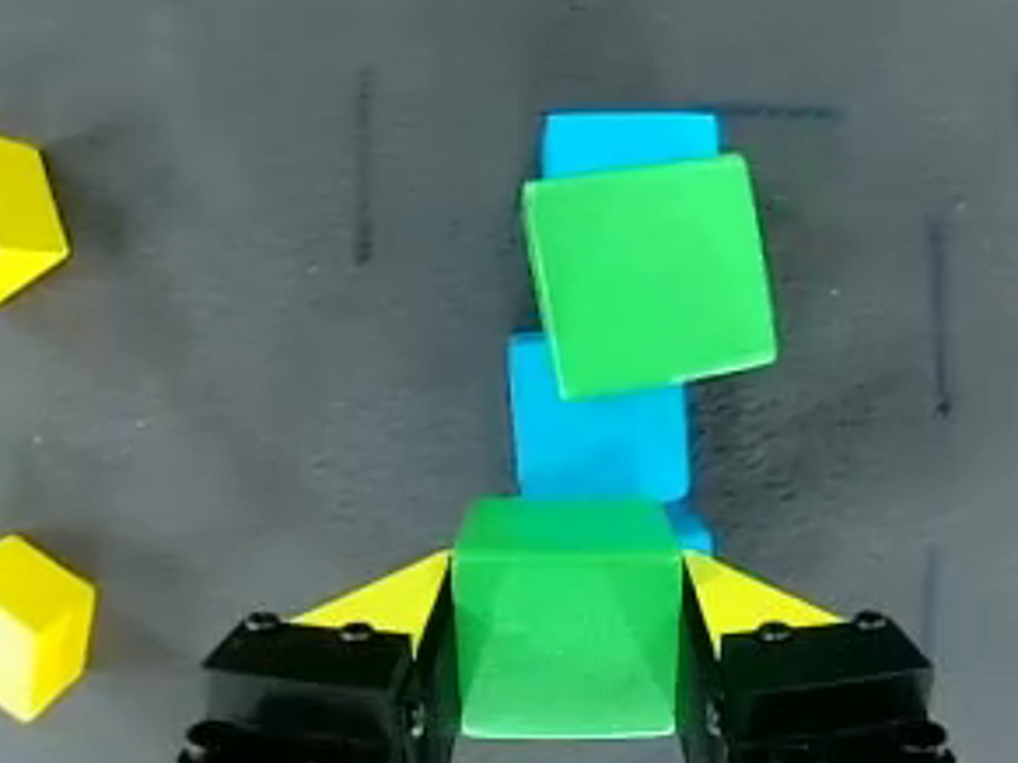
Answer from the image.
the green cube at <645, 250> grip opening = 3.0 centimeters.
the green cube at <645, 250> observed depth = 9.6 centimeters.
